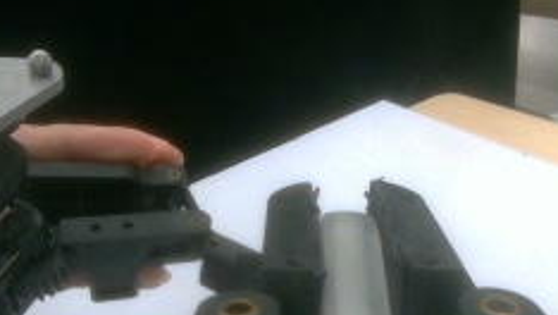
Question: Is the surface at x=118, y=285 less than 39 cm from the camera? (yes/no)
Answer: Yes

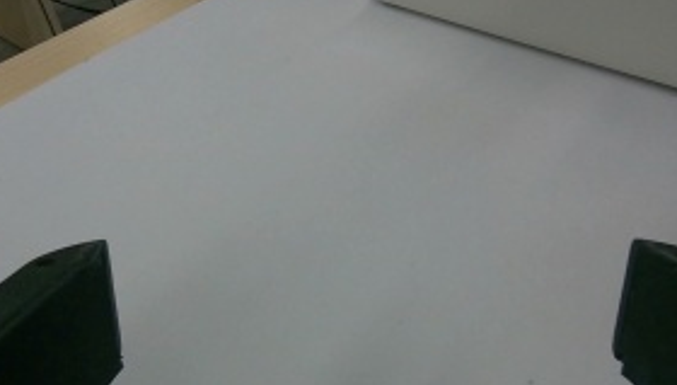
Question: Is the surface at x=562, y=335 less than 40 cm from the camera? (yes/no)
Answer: Yes

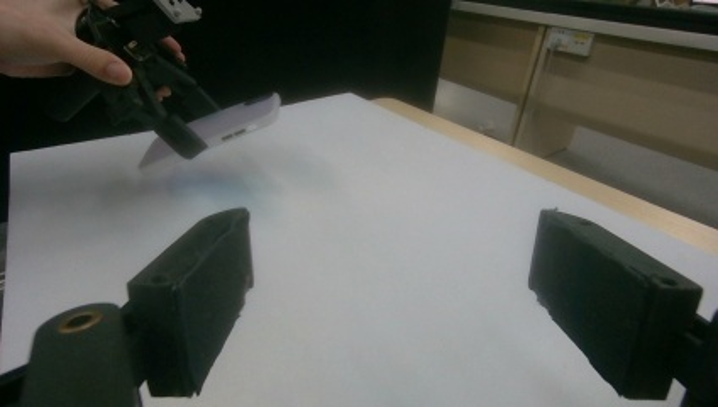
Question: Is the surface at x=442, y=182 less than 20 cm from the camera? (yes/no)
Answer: No

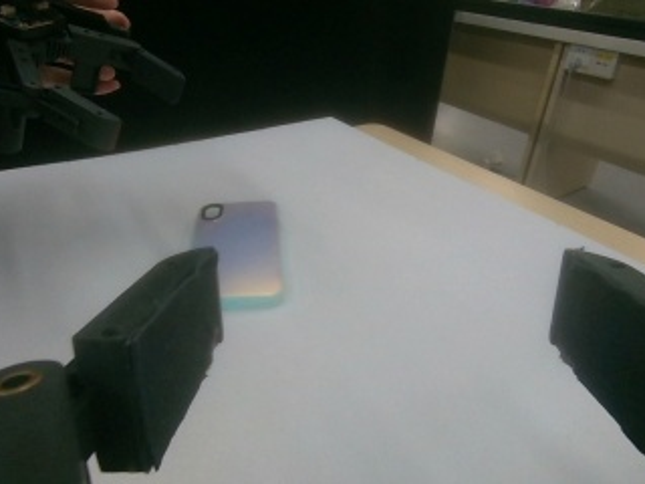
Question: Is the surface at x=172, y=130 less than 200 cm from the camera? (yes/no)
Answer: Yes

